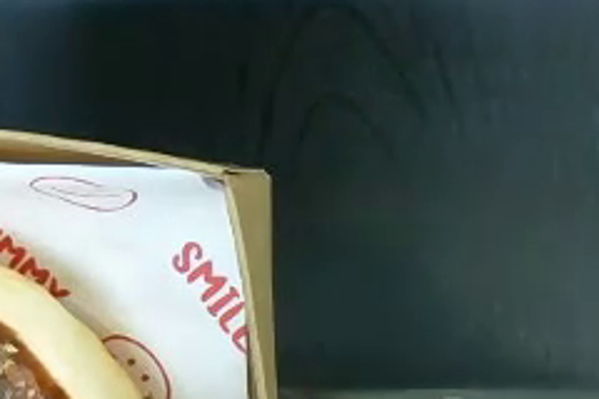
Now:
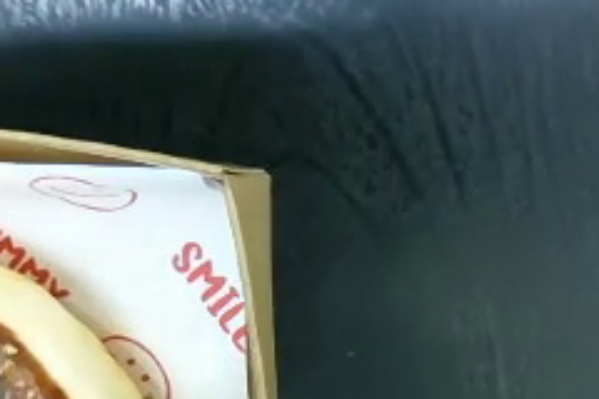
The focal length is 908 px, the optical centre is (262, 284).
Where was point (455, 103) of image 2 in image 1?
[453, 57]
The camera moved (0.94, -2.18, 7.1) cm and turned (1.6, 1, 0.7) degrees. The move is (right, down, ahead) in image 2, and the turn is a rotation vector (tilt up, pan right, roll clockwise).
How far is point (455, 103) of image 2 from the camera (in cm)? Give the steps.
In image 1: (453, 57)
Lens distortion: too large to triangulate
Estimated depth ≈ 20.0 cm
